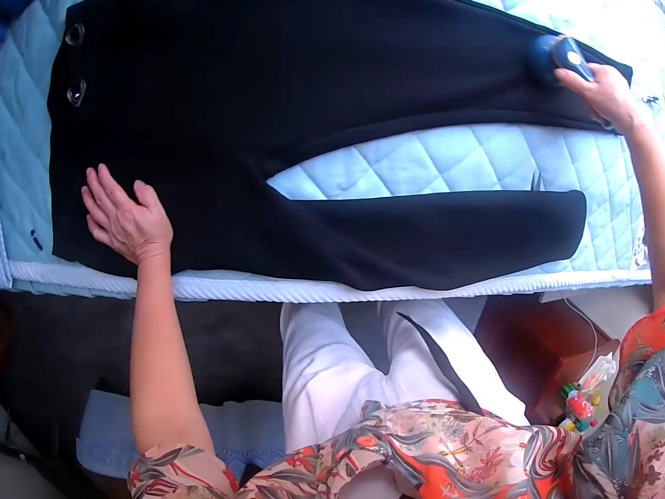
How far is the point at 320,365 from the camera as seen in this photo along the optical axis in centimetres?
52.5

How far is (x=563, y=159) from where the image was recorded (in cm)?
42.7

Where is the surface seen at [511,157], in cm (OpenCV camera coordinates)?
(25.2, -13.6, 41.5)

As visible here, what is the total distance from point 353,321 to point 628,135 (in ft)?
2.464

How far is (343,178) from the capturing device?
40.7cm

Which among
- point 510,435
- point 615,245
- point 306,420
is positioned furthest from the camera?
point 615,245

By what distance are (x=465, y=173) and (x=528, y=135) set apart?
0.404ft

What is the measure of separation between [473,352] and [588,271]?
339mm

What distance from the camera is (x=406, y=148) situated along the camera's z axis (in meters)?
0.393

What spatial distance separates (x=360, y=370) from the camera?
525 mm

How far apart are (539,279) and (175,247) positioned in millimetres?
611

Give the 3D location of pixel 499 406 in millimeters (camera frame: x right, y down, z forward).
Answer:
(212, 209, 360)

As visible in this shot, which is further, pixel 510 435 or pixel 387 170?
pixel 387 170

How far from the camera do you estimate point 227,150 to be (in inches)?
13.69

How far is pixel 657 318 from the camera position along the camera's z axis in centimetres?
16.6

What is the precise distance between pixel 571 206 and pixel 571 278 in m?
0.200

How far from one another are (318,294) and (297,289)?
0.031 metres

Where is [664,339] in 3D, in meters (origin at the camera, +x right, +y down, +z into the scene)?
(0.247, 0.068, 0.148)

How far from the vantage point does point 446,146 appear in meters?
0.395

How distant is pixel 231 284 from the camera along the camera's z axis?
0.448 metres

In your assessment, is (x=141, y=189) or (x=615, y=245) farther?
(x=615, y=245)

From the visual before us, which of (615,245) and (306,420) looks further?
(615,245)

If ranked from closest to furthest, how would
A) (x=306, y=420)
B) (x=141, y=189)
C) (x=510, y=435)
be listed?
1. (x=510, y=435)
2. (x=141, y=189)
3. (x=306, y=420)
